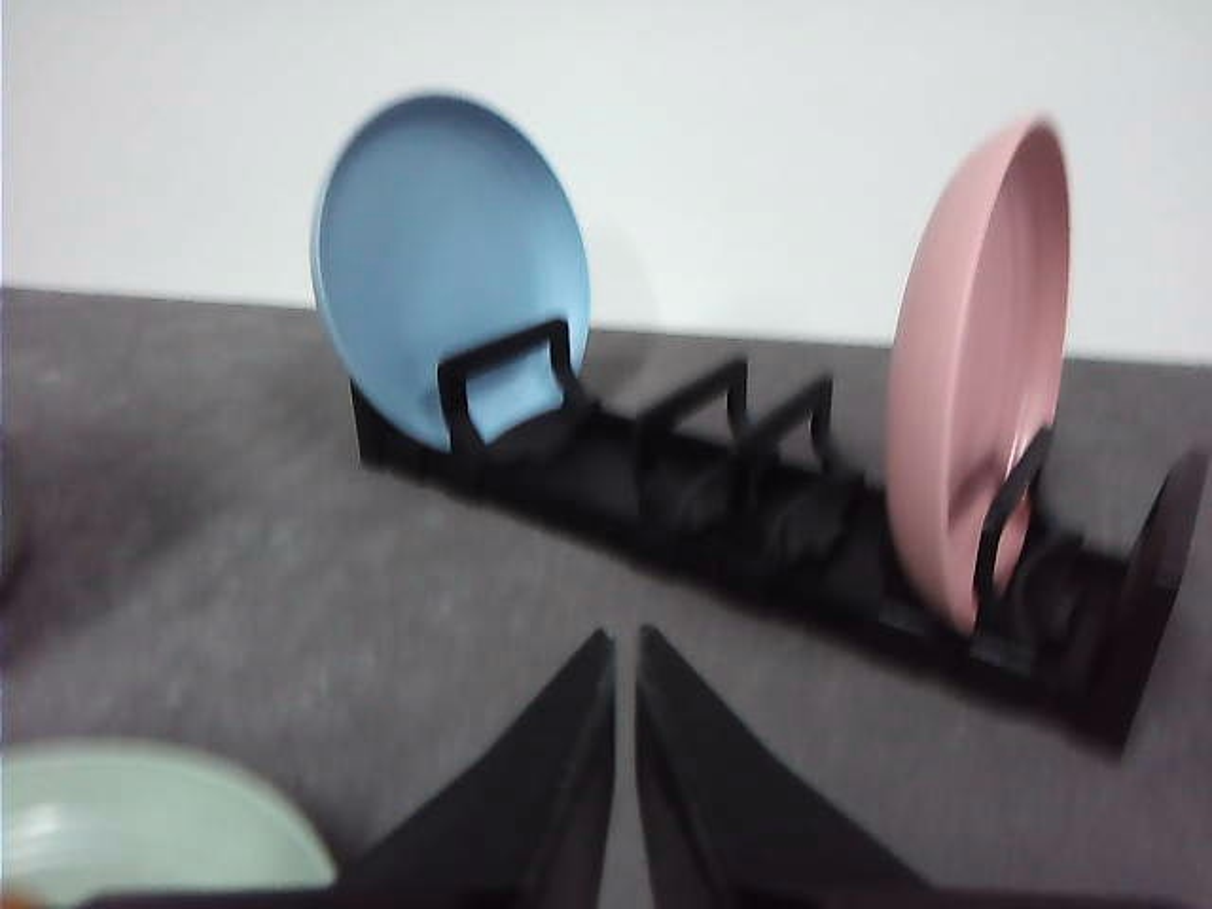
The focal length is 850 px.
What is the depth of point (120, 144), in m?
0.756
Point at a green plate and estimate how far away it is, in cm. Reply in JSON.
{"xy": [103, 815], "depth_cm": 26.0}
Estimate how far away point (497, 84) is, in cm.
68.1
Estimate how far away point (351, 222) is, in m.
0.433
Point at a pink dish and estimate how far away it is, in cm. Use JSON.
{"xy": [987, 415], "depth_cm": 39.7}
